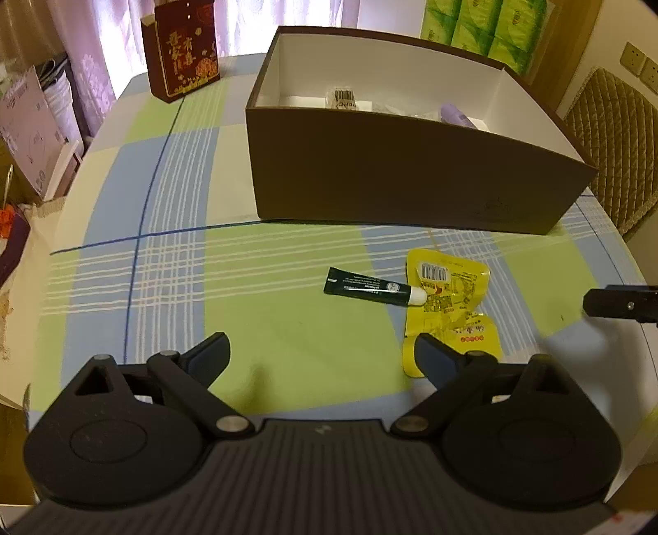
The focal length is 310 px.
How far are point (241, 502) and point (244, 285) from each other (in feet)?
0.717

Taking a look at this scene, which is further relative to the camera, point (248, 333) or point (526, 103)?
point (526, 103)

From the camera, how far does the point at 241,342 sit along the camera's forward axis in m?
0.222

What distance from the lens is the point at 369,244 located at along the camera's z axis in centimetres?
28.0

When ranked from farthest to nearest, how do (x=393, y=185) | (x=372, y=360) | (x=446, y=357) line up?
(x=393, y=185)
(x=372, y=360)
(x=446, y=357)

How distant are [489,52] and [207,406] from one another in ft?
2.298

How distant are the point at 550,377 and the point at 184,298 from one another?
0.818ft

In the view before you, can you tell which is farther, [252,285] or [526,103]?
[526,103]

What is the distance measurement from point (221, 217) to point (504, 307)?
284 mm

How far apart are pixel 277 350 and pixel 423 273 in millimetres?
136

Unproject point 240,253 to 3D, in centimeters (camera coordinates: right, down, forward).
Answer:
(-7.2, -0.8, 26.4)

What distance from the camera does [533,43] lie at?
0.364 meters

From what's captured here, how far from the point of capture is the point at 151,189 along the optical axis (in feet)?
0.978

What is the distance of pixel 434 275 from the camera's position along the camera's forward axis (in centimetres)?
25.1

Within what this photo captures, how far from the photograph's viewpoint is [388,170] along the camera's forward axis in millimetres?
233

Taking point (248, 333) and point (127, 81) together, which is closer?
point (248, 333)

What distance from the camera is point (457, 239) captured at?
0.291 m

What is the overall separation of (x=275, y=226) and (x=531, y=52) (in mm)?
598

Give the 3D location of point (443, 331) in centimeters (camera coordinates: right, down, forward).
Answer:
(9.3, 5.3, 21.8)

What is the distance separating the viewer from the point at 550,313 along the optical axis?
248 mm

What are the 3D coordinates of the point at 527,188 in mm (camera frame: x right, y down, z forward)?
(196, -71, 241)

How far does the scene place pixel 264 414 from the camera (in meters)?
0.194

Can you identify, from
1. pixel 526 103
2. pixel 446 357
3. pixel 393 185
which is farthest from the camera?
pixel 526 103
